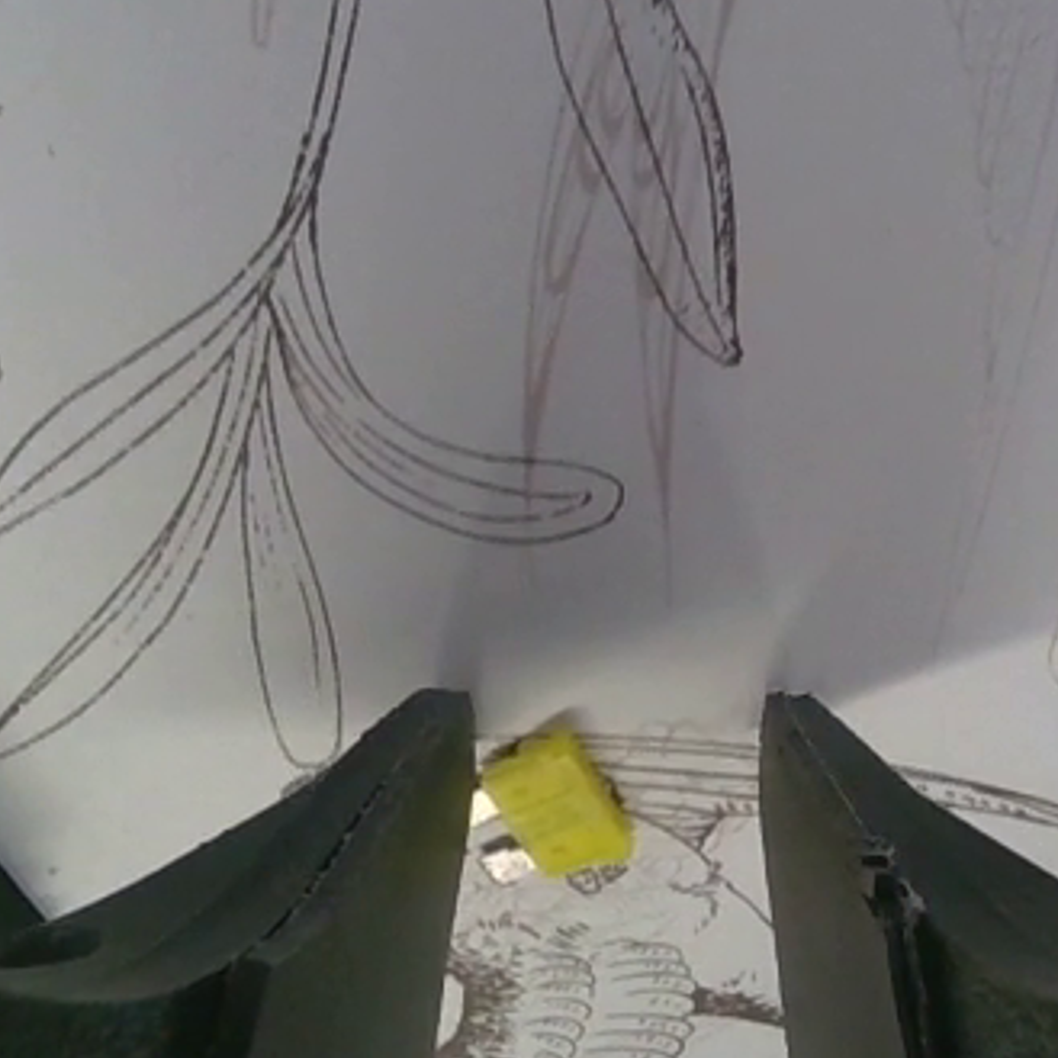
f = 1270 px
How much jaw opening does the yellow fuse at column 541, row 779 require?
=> Approximately 1.3 centimeters.
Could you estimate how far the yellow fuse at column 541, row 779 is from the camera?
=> The camera is 15.5 centimeters from the yellow fuse at column 541, row 779.
